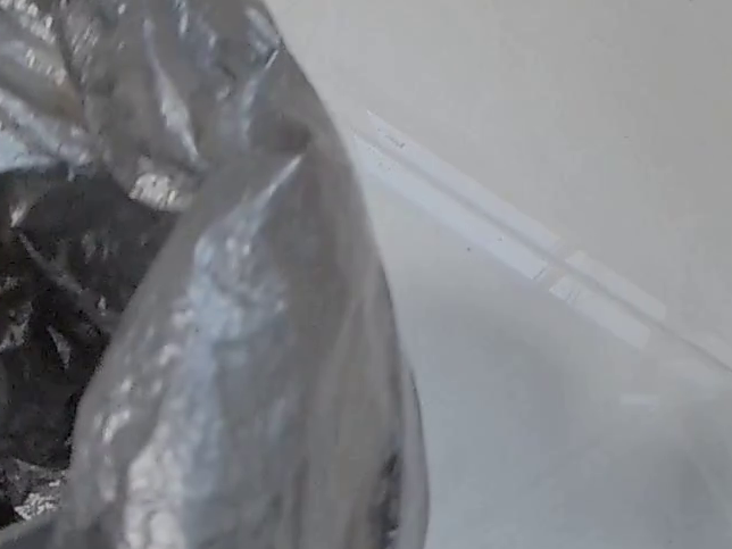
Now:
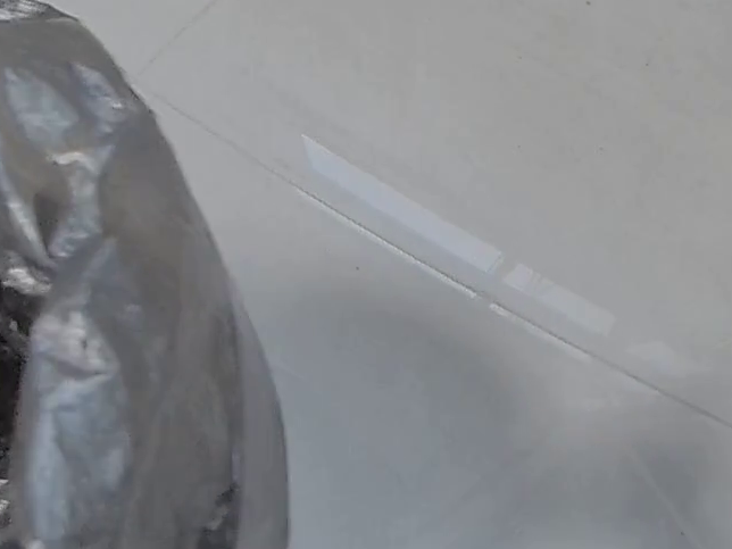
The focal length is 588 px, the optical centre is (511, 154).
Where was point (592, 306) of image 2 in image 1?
[690, 298]
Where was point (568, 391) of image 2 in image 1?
[664, 381]
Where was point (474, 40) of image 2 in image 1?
[579, 30]
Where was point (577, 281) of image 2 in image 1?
[676, 273]
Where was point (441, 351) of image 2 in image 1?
[543, 335]
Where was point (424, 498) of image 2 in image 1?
[520, 479]
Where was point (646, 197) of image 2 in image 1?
out of view
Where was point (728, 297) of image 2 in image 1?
out of view
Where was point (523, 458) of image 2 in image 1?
[618, 445]
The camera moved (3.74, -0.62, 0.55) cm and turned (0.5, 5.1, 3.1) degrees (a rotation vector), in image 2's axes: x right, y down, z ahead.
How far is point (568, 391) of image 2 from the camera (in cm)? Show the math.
Same point in image 1: (664, 381)
Lens distortion: too large to triangulate
Estimated depth ≈ 35.4 cm
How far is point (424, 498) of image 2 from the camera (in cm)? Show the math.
Same point in image 1: (520, 479)
Lens distortion: too large to triangulate
Estimated depth ≈ 30.4 cm
